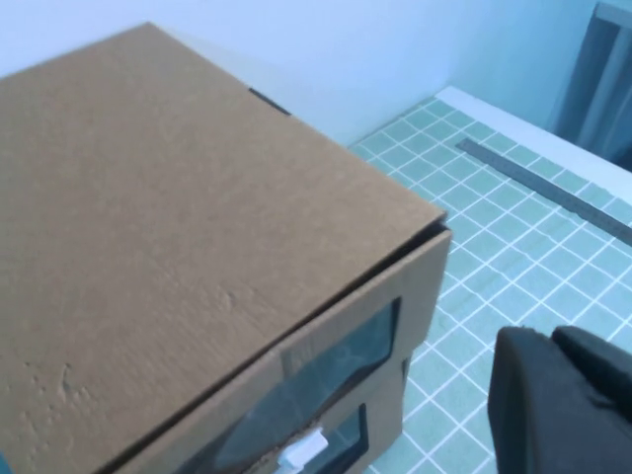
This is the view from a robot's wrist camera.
Checking the spot at pixel column 324, row 45 against the spot at pixel column 406, row 118, the one with less depth is the spot at pixel column 324, row 45.
The distance between the lens and the spot at pixel column 523, row 292 is 68.5 centimeters.
Measured point to point, the spot at pixel column 517, row 315 and the spot at pixel column 38, row 166 are 50.5 centimeters apart.
The z-distance from the camera to the spot at pixel column 517, row 315 is 66.4 centimeters.
